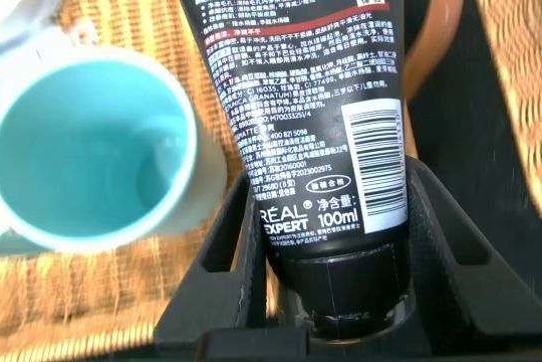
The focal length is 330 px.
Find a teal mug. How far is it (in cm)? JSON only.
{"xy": [84, 151], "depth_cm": 16.9}
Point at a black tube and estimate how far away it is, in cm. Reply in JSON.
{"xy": [320, 131], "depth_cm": 9.0}
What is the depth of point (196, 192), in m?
0.144
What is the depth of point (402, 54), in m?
0.099
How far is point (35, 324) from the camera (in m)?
0.205
